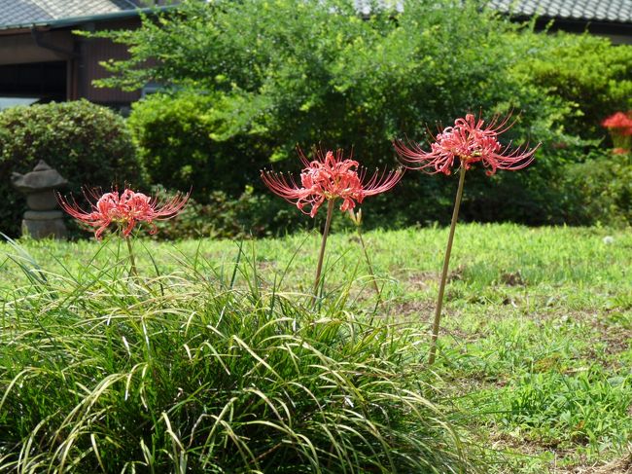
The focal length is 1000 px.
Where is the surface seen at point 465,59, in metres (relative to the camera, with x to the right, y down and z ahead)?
(1.76, -2.09, 11.88)

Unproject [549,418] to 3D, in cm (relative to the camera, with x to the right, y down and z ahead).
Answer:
(104, 80, 446)

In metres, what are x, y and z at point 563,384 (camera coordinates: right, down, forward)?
(1.20, 0.72, 4.86)

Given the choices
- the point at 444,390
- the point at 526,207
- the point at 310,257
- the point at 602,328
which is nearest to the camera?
the point at 444,390

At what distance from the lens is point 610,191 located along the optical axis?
12156 millimetres

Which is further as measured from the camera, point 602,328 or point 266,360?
point 602,328

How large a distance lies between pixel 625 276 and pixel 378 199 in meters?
4.56

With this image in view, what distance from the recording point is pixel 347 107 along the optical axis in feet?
39.2

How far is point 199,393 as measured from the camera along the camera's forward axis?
3.04 metres

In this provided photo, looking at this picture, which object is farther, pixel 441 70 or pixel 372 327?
pixel 441 70

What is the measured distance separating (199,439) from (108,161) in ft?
29.0

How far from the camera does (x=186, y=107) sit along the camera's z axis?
1276 centimetres

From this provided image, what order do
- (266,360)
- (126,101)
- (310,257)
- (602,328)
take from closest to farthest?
(266,360)
(602,328)
(310,257)
(126,101)

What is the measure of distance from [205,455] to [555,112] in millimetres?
10837

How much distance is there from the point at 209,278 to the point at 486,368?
185cm

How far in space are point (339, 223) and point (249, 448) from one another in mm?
7841

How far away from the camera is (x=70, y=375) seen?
2.99 m

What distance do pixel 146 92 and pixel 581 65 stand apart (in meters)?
7.74

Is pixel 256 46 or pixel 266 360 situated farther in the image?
pixel 256 46

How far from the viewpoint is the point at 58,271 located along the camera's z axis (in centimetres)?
782

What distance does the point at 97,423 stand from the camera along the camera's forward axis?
9.69ft

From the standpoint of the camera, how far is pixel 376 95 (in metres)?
11.9

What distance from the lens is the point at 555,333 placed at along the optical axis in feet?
19.4
